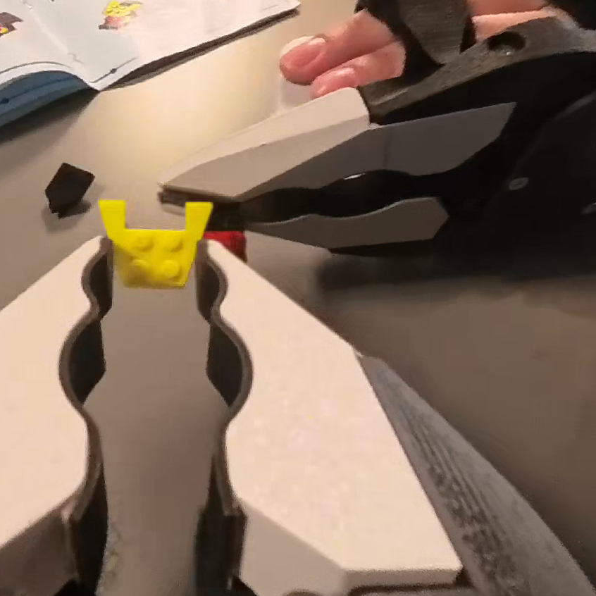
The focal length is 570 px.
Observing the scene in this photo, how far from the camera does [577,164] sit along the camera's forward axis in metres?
0.20

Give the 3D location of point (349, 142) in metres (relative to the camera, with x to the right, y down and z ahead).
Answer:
(0.012, -0.045, 0.171)

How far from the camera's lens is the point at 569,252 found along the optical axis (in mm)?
287

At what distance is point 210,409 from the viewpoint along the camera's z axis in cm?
20.3

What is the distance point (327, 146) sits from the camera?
0.556ft

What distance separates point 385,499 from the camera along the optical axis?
7.6 centimetres

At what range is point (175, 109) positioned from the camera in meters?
0.27

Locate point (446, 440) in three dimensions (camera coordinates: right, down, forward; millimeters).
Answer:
(19, 20, 87)

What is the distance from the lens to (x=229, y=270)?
11.9 centimetres

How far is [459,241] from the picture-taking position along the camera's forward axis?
0.24 m

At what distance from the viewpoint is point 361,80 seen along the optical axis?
0.18m

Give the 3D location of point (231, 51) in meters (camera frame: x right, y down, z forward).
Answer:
(-0.039, -0.133, 0.305)
